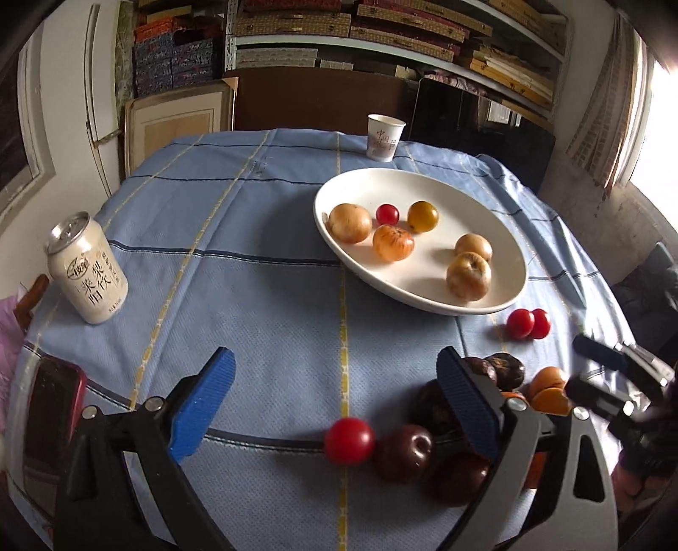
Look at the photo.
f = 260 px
What is the true 3D distance from the paper cup at (384, 137) to the white plate at (508, 271)? approximately 32.0 cm
Measure how much further back the paper cup at (384, 137) is relative to the white plate at (508, 271). approximately 16.7 cm
does the camera sit more than 10 cm from point (344, 483) yes
which is nearer, the tan round fruit at (349, 222) or the dark plum at (403, 453) the dark plum
is the blue tablecloth at (262, 271) further away than 38 cm from cam no
